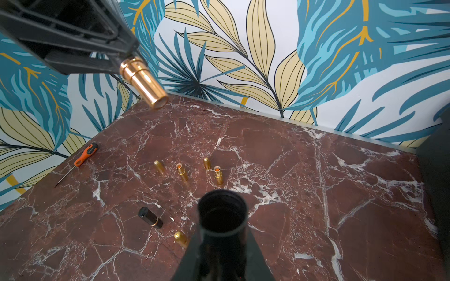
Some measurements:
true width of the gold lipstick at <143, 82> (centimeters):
1.6
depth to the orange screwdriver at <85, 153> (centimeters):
52.8
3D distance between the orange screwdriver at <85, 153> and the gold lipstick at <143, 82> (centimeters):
57.5
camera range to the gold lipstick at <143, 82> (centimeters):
12.0
